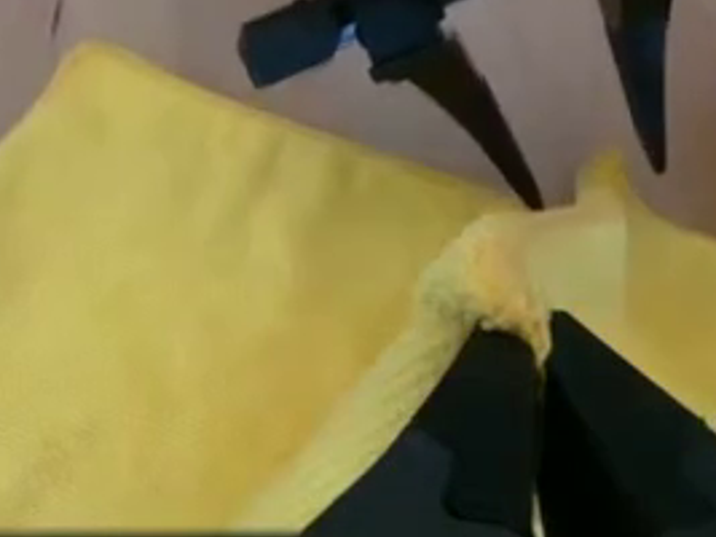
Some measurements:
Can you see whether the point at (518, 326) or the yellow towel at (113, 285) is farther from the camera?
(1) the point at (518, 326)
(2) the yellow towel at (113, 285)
(2) the yellow towel at (113, 285)
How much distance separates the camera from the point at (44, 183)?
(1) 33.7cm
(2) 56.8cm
(1) 33.7cm
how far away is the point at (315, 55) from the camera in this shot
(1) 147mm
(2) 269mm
(2) 269mm
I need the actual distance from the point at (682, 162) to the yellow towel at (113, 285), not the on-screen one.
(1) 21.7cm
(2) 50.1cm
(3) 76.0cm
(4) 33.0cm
(1) 21.7cm
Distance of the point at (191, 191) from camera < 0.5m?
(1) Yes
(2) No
(1) Yes
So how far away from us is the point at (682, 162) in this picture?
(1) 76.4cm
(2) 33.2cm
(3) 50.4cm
(2) 33.2cm
